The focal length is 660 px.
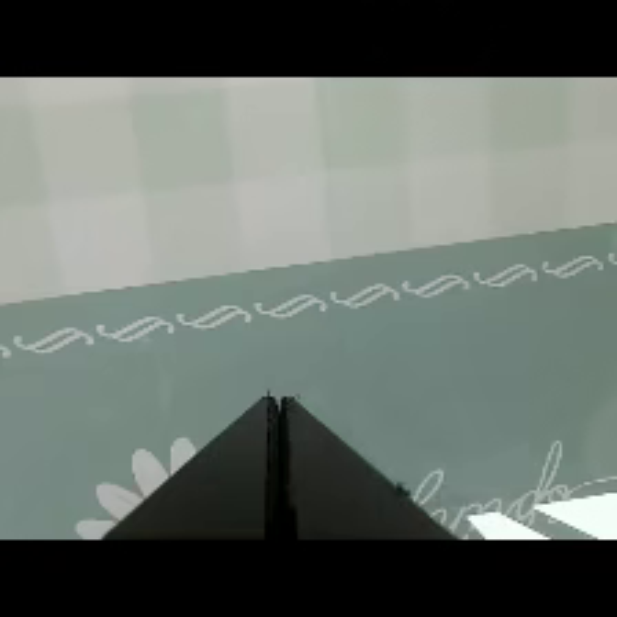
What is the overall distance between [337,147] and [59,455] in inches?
7.31

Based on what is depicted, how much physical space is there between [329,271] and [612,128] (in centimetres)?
15.2

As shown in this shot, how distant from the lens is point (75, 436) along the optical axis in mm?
296

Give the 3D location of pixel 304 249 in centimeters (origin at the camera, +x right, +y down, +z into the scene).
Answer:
(0.8, -3.2, 30.0)

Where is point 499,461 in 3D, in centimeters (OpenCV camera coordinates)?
(10.8, 7.2, 33.5)

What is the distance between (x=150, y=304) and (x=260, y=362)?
5.6cm

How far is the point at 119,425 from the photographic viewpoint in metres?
0.299

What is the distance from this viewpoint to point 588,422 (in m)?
0.340

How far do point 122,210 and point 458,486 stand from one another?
0.690 ft

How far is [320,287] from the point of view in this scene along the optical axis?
30.5 cm

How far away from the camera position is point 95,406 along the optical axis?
0.296 metres

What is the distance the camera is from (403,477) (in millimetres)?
328

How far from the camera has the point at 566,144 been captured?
1.024ft

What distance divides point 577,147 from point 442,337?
110mm

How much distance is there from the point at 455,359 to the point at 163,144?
0.169 meters

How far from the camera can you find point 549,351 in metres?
0.330

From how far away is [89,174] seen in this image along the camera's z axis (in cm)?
27.6

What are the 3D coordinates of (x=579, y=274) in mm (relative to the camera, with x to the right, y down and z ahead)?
(144, -22, 325)
